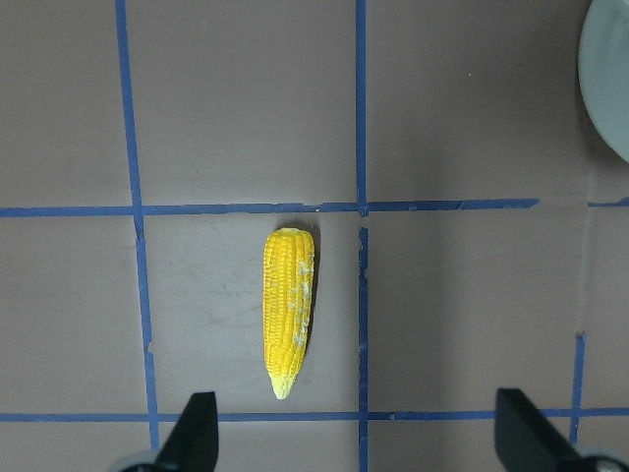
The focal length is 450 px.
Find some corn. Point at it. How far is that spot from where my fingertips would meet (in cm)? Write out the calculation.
Where the fingertips would meet: pixel (352, 400), depth: about 16.0 cm
Corn: pixel (289, 250), depth: about 44.6 cm
Forward = object depth - fingertip depth = 44.6 - 16.0 = 28.6 cm
Right of the fingertips: about -4.1 cm
Down from the fingertips: about -4.4 cm
Straight-line distance = sqrt(forward^2 + right^2 + down^2) = sqrt(28.6^2 + (-4.1)^2 + (-4.4)^2) = 29.2 cm
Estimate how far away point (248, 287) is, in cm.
49.5
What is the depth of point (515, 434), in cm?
13.0
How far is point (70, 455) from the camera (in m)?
0.529
